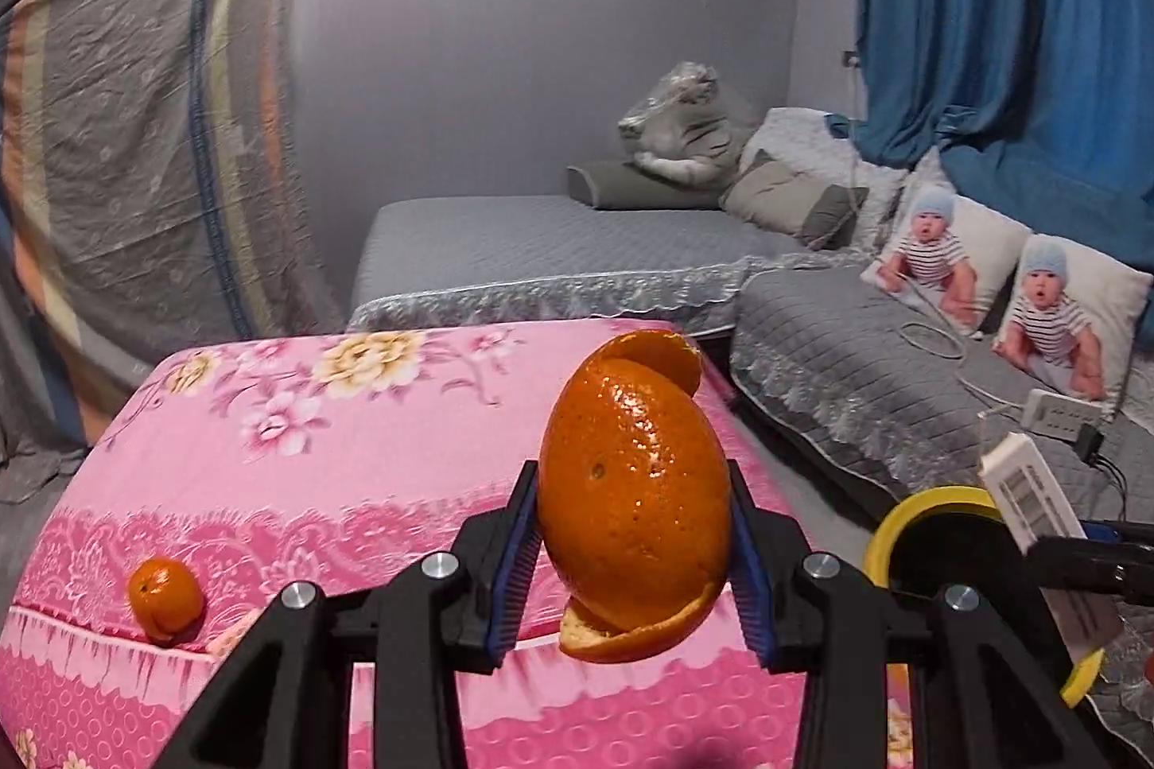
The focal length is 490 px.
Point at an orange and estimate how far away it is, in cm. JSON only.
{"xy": [635, 478], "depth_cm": 8.8}
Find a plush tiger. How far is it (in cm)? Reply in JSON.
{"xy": [683, 137], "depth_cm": 183.5}
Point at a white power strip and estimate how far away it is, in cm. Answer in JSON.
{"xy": [1051, 413], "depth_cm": 63.2}
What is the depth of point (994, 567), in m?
0.377
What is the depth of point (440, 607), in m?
0.066
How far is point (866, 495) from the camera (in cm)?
97.6
